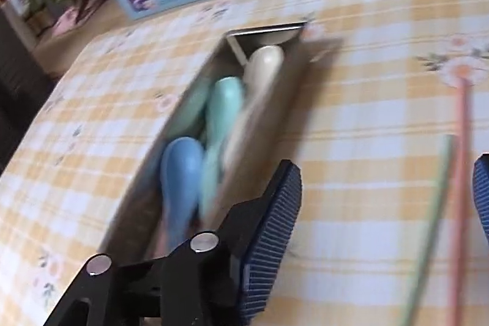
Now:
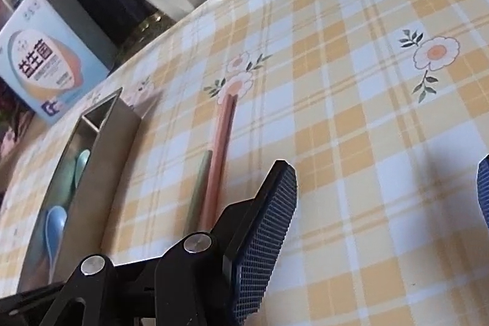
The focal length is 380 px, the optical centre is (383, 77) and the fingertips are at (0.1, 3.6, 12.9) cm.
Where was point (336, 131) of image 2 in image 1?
out of view
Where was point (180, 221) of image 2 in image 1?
[415, 205]
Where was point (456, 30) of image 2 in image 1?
out of view
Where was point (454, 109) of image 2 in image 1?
out of view
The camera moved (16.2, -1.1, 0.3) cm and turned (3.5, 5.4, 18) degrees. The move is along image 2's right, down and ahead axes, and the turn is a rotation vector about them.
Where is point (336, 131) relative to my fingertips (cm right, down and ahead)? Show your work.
Same point in image 1: out of view, so can't triangulate
Depth by eye ≈ 22.6 cm
Right of the camera = (x − centre x) × depth ÷ focal length = (336 − 383) × 22.6 ÷ 380 = -2.8 cm
Down from the camera = (y − centre y) × depth ÷ focal length = (131 − 77) × 22.6 ÷ 380 = 3.2 cm
From the fingertips = (right, down, depth) − fingertips = (-2.8, 3.2, 22.6) − (0.1, 3.6, 12.9) = (-2.9, -0.4, 9.7) cm
Between the fingers? no
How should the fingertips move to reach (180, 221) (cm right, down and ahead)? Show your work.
Same point in image 1: (415, 205)
Lens distortion: too large to triangulate
Depth by eye ≈ 22.3 cm
Right of the camera ≈ -14.1 cm
Down from the camera ≈ 10.0 cm
From the fingertips = (right, down, depth) − fingertips = (-14.1, 10.0, 22.3) − (0.1, 3.6, 12.9) = (-14.2, 6.4, 9.4) cm
Between the fingers? no
